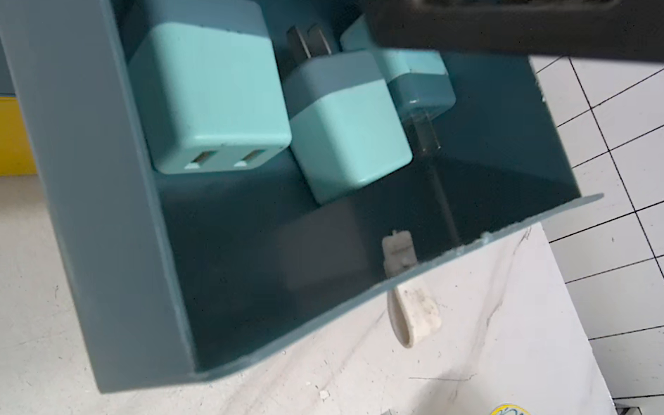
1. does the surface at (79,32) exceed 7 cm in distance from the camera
Yes
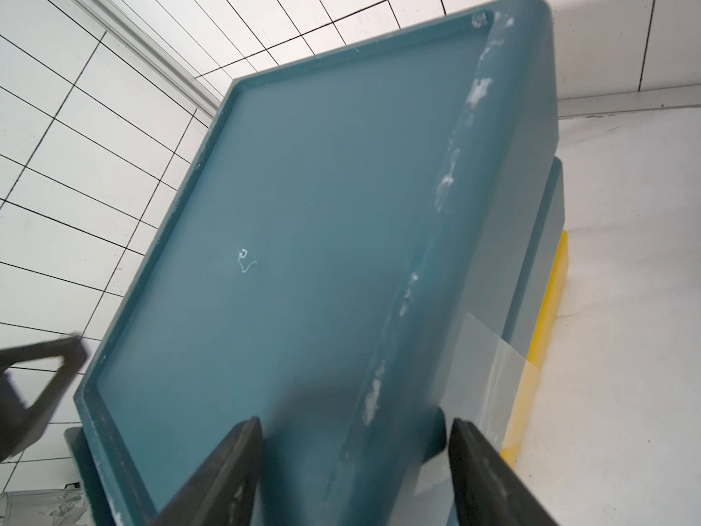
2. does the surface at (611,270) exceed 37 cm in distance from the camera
No
